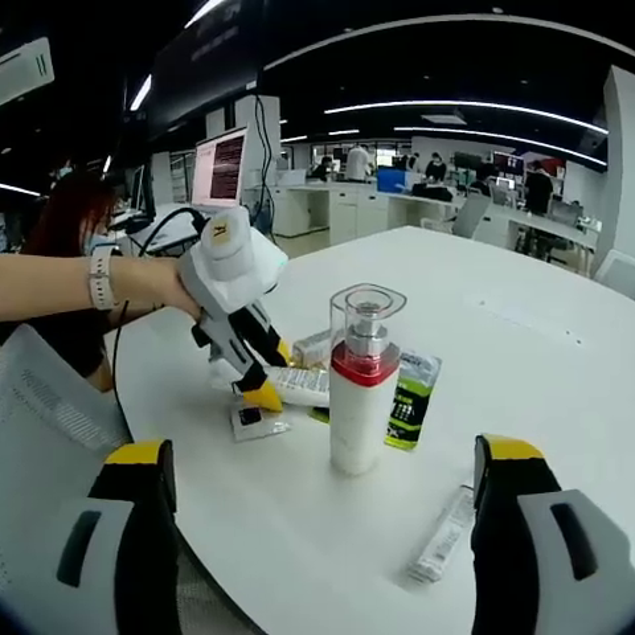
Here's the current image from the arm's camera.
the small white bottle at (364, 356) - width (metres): 0.044
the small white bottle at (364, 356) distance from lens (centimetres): 16.5
